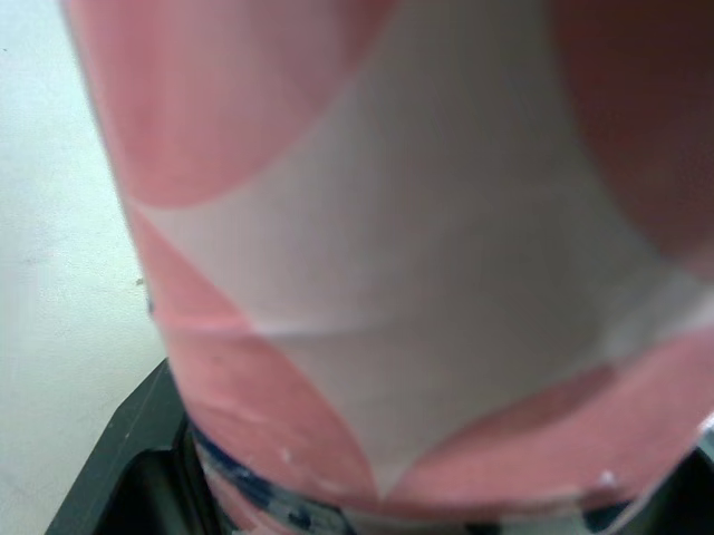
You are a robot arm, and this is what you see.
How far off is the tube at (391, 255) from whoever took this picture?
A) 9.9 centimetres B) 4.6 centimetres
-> A
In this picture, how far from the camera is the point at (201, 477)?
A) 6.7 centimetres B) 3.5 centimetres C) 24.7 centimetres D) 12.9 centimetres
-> A
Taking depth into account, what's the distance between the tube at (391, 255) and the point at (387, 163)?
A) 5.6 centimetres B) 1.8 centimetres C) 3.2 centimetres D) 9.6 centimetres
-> C
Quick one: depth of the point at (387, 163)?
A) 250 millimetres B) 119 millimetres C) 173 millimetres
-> B
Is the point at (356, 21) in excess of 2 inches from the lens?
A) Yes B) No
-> A
